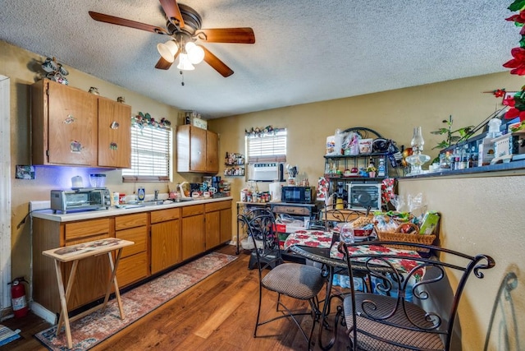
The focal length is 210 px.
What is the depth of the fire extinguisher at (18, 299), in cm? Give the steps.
Endpoints: (17, 277), (21, 317)
True size ≈ 37.3 cm
Apparent size = √((21 - 17)² + (317 - 277)²) = 40 px
Distance from the camera = focal length × true size / apparent size = 210 × 37.3 / 40 = 195.8 cm
